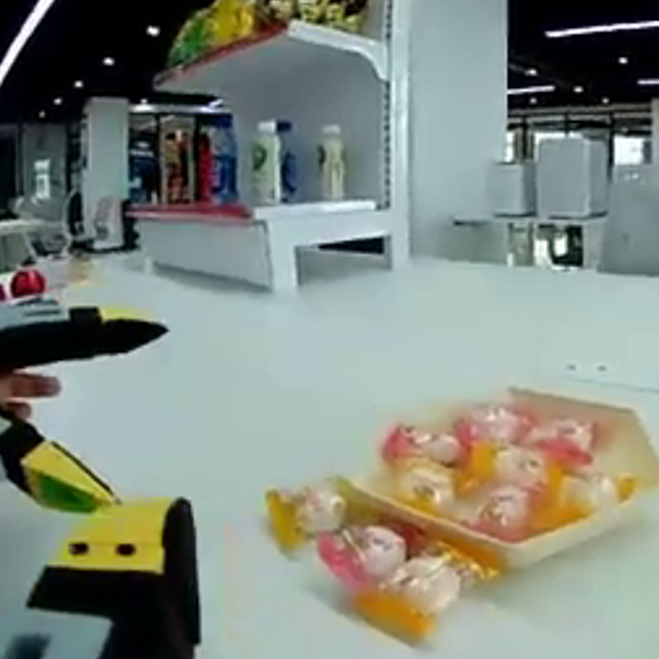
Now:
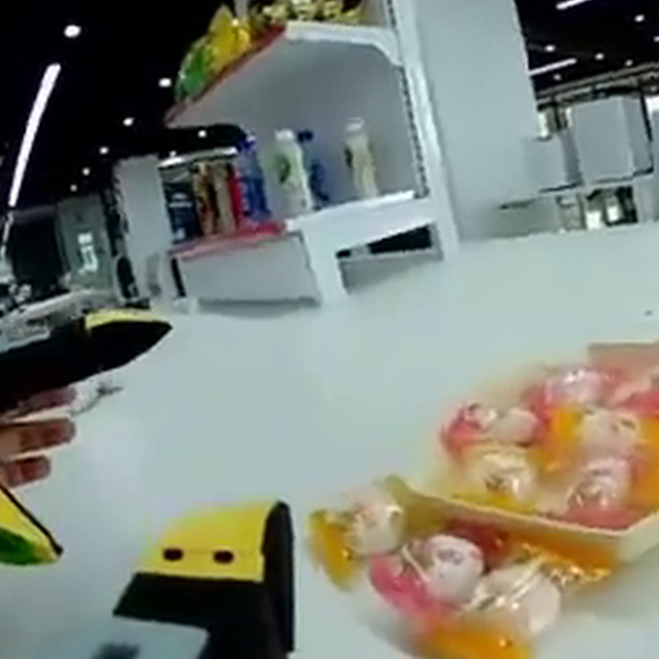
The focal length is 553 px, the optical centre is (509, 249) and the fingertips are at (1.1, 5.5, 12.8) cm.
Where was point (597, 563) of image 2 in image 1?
[491, 565]
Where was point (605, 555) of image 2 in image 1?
[498, 561]
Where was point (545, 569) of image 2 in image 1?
[452, 563]
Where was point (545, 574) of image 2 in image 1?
[451, 566]
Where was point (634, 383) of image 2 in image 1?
[543, 429]
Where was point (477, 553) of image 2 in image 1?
[401, 543]
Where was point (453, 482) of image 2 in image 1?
[388, 485]
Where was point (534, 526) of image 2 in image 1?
[449, 530]
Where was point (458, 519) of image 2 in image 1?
[390, 515]
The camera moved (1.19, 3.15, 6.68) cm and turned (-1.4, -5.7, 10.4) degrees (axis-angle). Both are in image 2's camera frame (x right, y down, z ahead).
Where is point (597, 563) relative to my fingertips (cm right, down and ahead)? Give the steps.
In image 1: (491, 565)
Lens distortion: too large to triangulate
Depth: about 19.2 cm
Right of the camera: about 3.5 cm
Down from the camera: about 12.5 cm
Offset = (right, down, depth) - fingertips = (3.5, 12.5, 19.2) - (1.1, 5.5, 12.8) = (2.4, 7.0, 6.4) cm
Would closing now pinch that exact spot? no
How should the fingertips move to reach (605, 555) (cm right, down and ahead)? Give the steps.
In image 1: (498, 561)
Lens distortion: too large to triangulate
Depth: about 19.1 cm
Right of the camera: about 3.8 cm
Down from the camera: about 12.0 cm
Offset = (right, down, depth) - fingertips = (3.8, 12.0, 19.1) - (1.1, 5.5, 12.8) = (2.7, 6.5, 6.3) cm
Would closing now pinch that exact spot? no
